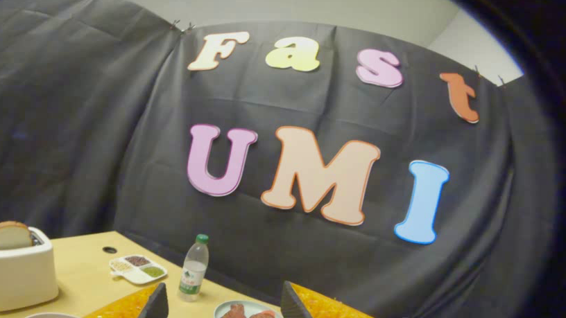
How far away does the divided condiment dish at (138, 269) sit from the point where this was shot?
50.2 cm.
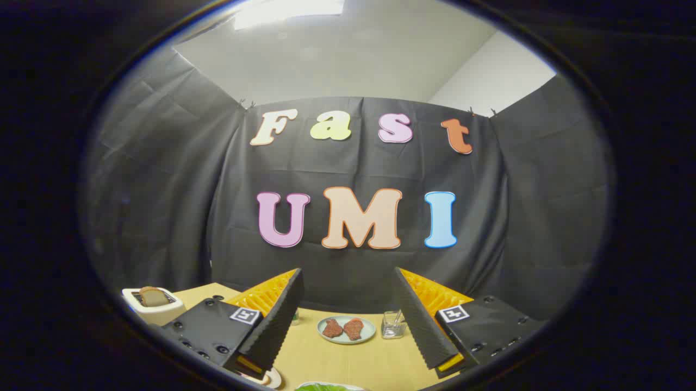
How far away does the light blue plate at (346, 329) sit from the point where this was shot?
45.1 cm.
